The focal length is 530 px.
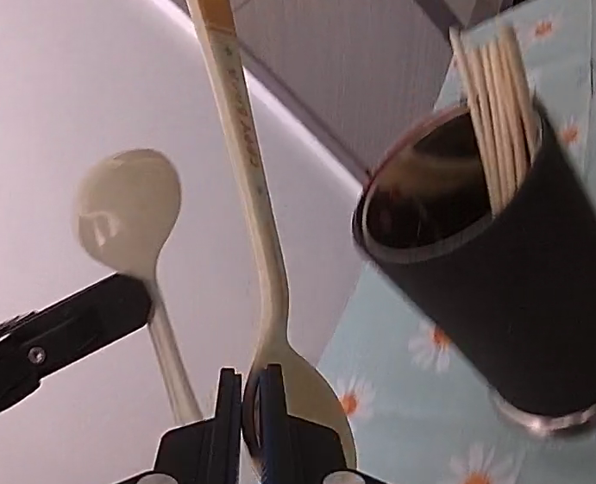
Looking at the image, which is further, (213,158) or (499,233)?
(213,158)

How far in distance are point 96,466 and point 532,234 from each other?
148.3 cm

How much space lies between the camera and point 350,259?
1.96m

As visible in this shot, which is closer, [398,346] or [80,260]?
[398,346]

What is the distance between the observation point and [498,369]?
0.25m

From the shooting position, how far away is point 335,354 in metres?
0.47

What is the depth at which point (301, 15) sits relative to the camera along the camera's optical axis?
1.45 meters

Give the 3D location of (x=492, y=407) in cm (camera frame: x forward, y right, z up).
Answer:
(31.5, 12.8, -10.5)

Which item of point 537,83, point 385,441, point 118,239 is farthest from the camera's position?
point 537,83

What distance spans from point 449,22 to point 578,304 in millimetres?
1234

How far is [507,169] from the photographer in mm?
237

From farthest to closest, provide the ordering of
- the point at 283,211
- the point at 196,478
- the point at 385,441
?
the point at 283,211
the point at 385,441
the point at 196,478

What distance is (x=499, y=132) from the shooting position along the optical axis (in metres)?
0.24

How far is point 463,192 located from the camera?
11.10 inches

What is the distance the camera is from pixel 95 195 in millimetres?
168

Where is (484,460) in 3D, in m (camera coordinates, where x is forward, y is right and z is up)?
(0.294, 0.118, -0.133)

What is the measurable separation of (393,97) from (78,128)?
3.101 ft

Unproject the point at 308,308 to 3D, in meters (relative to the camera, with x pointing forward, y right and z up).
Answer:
(1.830, 0.037, -0.229)

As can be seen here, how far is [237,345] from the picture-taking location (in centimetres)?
164.8

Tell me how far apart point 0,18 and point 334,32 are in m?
0.98

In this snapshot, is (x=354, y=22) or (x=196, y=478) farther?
(x=354, y=22)

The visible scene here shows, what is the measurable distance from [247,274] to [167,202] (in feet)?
5.03

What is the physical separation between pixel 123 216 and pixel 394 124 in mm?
1581
